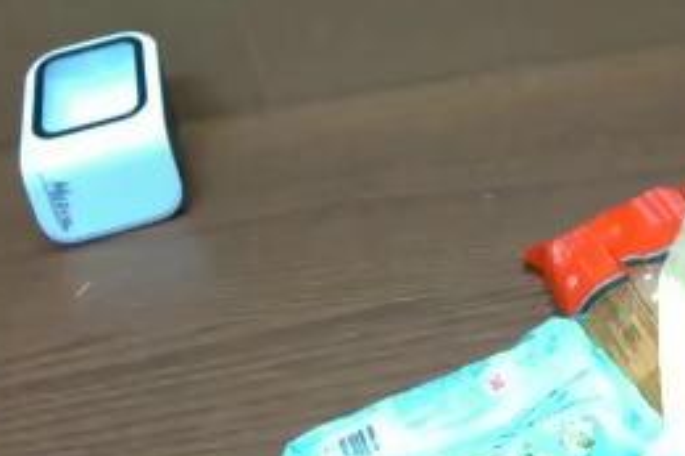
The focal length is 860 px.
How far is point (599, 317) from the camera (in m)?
0.33
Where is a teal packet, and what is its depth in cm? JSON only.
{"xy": [538, 415], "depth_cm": 29.4}
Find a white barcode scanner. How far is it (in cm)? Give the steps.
Position in the image: (101, 164)
Edge pixels: (20, 153), (170, 124)
Apparent size = √((170 - 20)² + (153 - 124)²) = 153 px
Physical size ≈ 9.2 cm
Distance = focal length · physical size / apparent size = 860 · 9.2 / 153 = 51.7 cm
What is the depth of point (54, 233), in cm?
52.4
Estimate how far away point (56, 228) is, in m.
0.52
